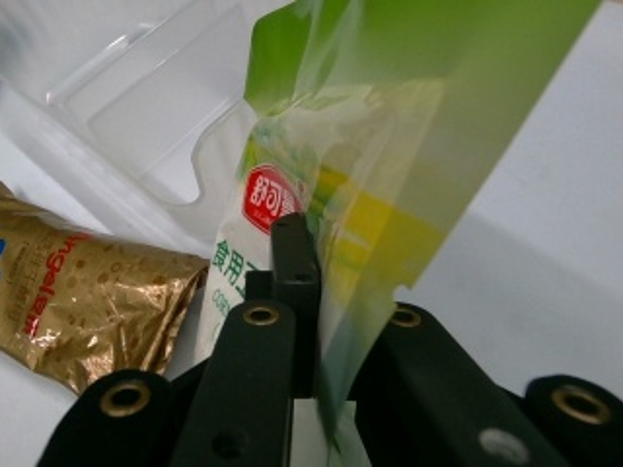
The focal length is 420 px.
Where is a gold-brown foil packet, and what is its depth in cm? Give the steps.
Location: (74, 296)
Edge pixels: (23, 362), (82, 228)
Span in the image = sqrt((82 - 23)**2 + (362 - 228)**2) = 146 px
Physical span ~ 7.6 cm
Depth = focal length * physical span / span in the image = 420 * 7.6 / 146 = 21.9 cm
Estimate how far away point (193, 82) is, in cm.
28.1
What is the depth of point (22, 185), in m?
0.304
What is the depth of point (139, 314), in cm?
20.7
